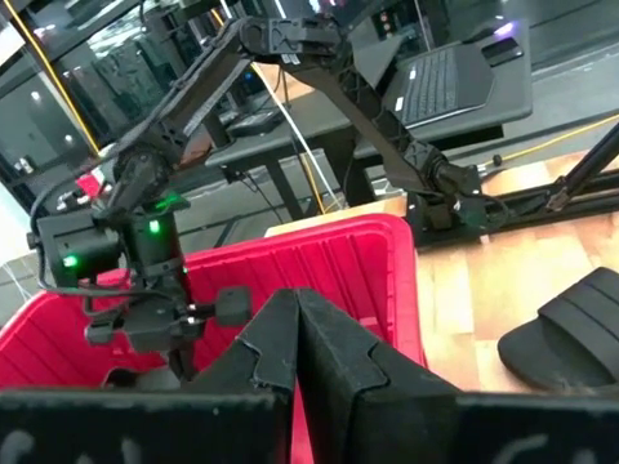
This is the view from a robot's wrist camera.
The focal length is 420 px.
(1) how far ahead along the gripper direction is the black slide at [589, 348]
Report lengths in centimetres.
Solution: About 23.8 centimetres.
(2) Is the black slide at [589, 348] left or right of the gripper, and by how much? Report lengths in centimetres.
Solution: 30.7 centimetres to the right.
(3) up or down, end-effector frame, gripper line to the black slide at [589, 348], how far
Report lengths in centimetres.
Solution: 18.0 centimetres down.
